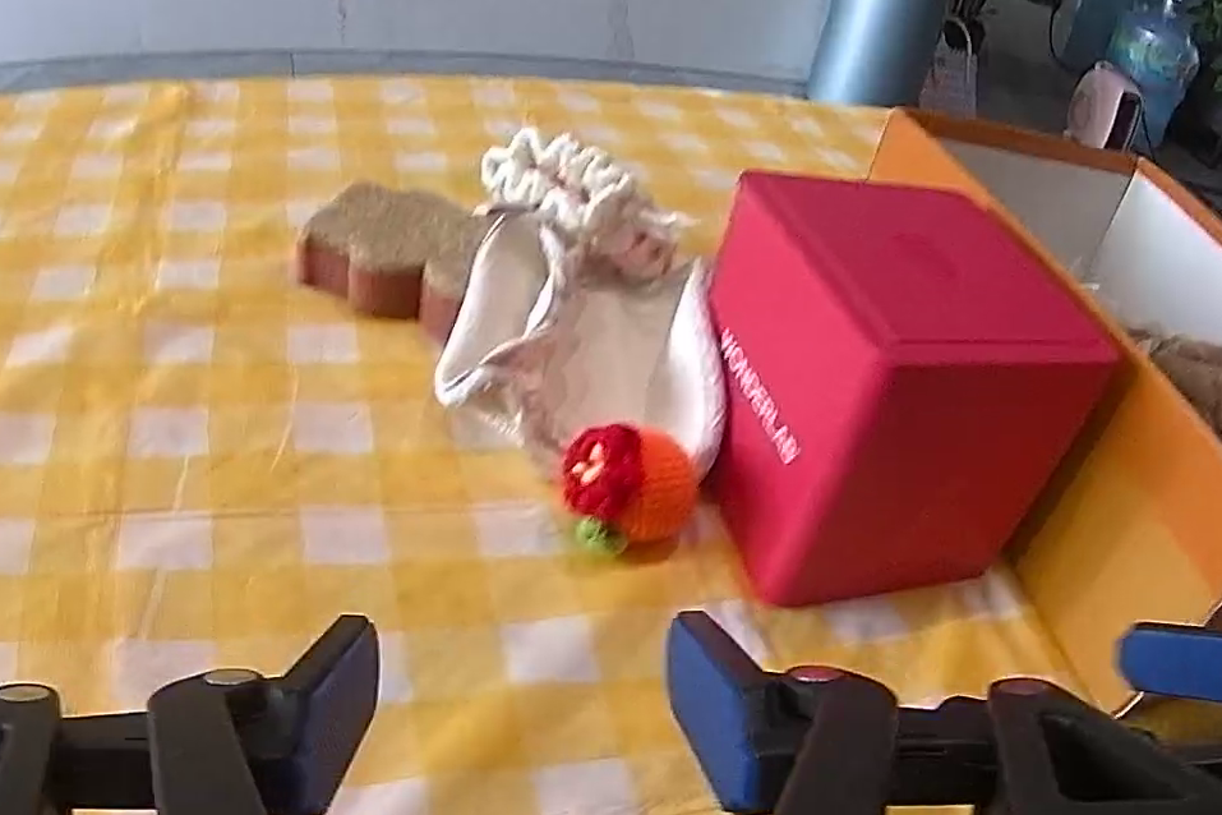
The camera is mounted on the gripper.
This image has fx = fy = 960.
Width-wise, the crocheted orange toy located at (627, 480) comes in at 0.047 m.
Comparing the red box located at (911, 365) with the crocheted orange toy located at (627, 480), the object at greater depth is the crocheted orange toy.
